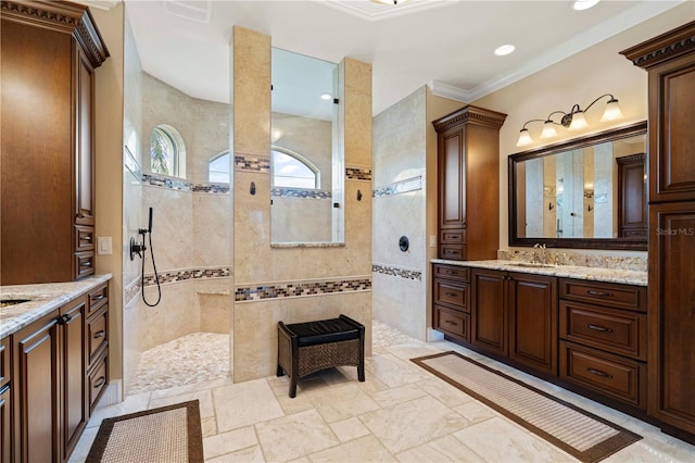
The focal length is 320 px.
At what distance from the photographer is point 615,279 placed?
2082 millimetres

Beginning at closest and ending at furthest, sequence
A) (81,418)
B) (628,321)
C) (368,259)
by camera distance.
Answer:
(81,418) → (628,321) → (368,259)

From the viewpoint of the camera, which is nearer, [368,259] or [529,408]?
[529,408]

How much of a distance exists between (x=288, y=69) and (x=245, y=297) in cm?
215

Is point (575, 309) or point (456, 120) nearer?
point (575, 309)

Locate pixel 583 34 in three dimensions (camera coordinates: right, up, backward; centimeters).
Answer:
(198, 165, -265)

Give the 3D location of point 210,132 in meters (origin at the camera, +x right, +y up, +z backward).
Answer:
(-1.71, 1.24, -3.96)

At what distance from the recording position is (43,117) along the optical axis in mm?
1769

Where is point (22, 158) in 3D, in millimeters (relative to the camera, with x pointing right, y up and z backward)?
(-1775, 400, -1732)

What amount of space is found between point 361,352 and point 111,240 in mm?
2006

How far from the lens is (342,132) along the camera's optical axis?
3.01m

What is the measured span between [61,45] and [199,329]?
119 inches

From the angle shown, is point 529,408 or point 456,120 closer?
point 529,408

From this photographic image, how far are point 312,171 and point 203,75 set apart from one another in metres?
1.50

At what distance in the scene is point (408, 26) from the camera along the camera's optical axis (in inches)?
102

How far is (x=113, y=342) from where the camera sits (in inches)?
87.6

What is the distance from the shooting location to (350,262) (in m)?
3.02

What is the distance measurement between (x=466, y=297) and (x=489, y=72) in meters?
2.35

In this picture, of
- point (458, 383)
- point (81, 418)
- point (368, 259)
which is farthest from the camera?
point (368, 259)

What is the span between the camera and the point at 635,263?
2.41 metres

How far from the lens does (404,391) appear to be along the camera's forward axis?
241cm

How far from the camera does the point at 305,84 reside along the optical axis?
10.4 ft

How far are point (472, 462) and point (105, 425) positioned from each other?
2182 millimetres
